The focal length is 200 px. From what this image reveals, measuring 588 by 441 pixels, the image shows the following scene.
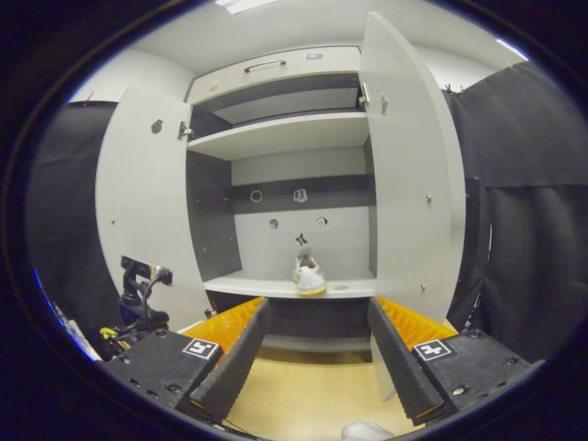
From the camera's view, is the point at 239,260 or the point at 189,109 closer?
the point at 189,109

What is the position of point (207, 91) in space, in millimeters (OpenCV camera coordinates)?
(-275, -432, 421)

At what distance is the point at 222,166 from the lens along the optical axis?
0.662 metres

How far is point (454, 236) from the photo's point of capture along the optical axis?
4.45 inches

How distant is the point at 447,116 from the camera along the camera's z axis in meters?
0.098

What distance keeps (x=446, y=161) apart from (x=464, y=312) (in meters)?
1.367

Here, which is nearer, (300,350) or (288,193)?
(300,350)

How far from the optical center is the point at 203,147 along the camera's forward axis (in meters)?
0.497

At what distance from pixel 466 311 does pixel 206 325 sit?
1441 mm

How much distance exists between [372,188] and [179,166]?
0.532 meters

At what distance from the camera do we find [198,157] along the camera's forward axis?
0.529 metres

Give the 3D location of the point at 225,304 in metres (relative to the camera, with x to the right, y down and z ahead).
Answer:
(-0.246, 0.323, 0.589)

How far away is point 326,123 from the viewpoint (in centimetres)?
40.2

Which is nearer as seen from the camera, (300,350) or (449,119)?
(449,119)

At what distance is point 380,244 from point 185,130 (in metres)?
0.596

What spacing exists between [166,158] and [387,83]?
1.636 feet

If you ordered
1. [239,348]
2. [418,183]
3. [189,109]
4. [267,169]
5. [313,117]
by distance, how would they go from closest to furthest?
1. [239,348]
2. [418,183]
3. [313,117]
4. [189,109]
5. [267,169]

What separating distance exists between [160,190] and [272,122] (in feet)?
1.060

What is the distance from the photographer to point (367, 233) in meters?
0.633

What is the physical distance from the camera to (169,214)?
422 millimetres

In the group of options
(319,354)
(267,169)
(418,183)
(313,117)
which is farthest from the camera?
(267,169)

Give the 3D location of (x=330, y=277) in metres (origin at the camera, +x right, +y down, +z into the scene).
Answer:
(0.110, 0.199, 0.573)

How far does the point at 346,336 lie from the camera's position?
461 mm
